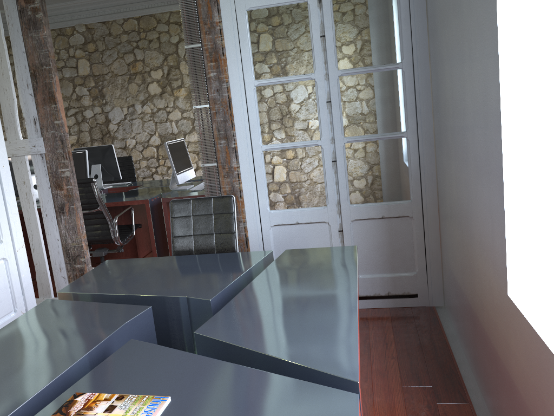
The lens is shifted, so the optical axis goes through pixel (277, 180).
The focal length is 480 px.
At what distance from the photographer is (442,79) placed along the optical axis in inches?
103

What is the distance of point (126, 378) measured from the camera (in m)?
1.47

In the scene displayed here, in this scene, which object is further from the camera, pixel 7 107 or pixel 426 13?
pixel 7 107

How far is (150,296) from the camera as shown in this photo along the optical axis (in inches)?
84.4

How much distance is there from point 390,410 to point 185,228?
157 centimetres

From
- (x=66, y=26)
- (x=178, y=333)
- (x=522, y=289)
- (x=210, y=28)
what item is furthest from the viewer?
(x=66, y=26)

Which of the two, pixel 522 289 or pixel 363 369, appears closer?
pixel 522 289

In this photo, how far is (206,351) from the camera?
1707 mm

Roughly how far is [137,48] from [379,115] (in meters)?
4.26

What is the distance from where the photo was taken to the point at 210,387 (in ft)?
4.49

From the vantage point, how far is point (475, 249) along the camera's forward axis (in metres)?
2.15

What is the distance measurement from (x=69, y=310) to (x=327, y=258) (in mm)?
1200

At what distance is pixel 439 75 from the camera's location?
8.79 feet

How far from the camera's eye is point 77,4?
6.09 meters

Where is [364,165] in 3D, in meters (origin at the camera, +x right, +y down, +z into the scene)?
(0.58, -0.10, 3.14)

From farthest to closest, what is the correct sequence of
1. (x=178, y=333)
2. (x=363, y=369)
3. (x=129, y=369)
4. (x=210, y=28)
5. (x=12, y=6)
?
1. (x=12, y=6)
2. (x=210, y=28)
3. (x=363, y=369)
4. (x=178, y=333)
5. (x=129, y=369)

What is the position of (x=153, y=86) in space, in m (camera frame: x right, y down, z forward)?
(-1.63, -1.24, 6.33)

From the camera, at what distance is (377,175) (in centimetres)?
314

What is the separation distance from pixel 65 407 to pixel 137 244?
12.4ft

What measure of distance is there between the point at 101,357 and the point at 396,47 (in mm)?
2378

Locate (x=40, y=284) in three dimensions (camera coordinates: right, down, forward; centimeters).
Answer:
(-187, 81, 378)

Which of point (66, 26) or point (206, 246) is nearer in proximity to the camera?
point (206, 246)

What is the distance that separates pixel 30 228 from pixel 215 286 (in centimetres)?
226
